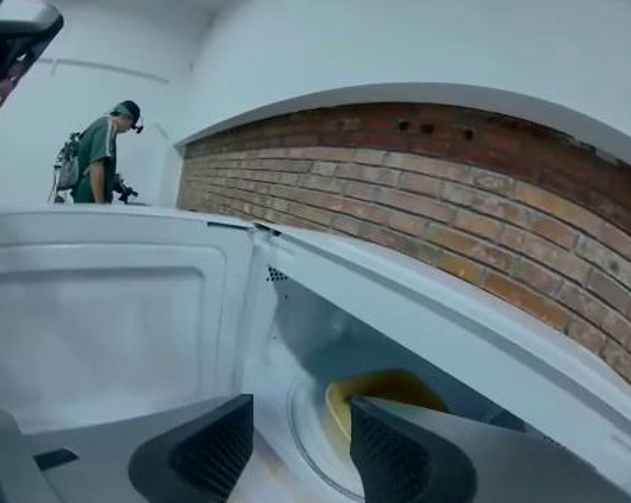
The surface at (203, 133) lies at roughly 141.5 cm from the camera.
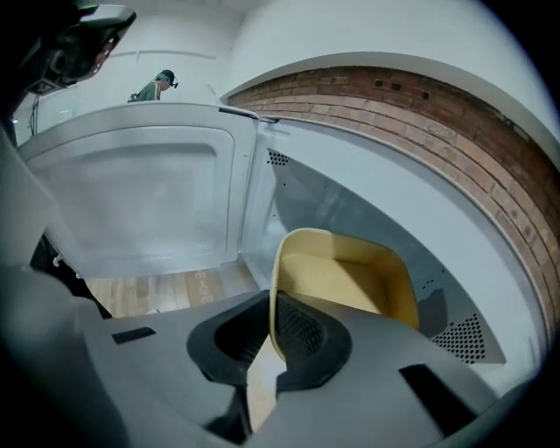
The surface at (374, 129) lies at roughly 38.3 cm from the camera.
